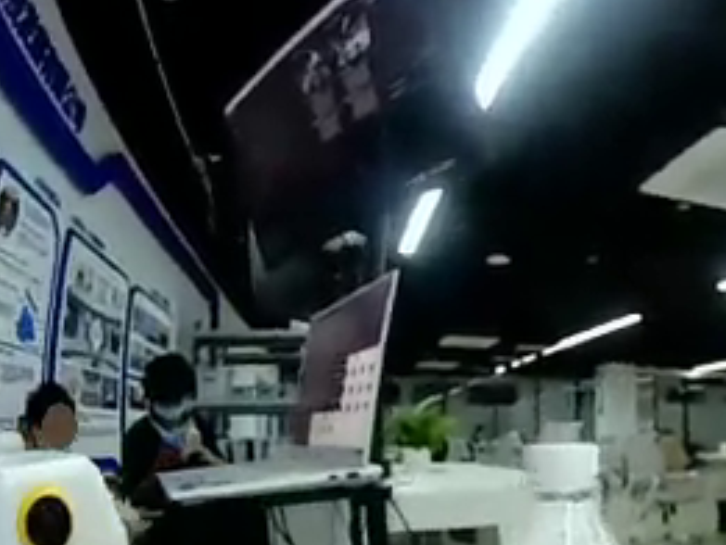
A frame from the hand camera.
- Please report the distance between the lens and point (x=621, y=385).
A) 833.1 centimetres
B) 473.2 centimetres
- B
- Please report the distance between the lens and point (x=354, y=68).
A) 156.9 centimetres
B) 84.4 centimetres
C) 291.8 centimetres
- B
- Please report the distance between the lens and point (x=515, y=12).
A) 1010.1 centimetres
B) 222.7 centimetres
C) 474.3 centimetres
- B
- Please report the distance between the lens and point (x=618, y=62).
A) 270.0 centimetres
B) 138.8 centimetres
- A
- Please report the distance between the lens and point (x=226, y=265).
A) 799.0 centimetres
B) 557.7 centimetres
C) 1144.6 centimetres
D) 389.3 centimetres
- B
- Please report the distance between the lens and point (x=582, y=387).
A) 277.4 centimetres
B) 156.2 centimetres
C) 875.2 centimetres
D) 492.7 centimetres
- D
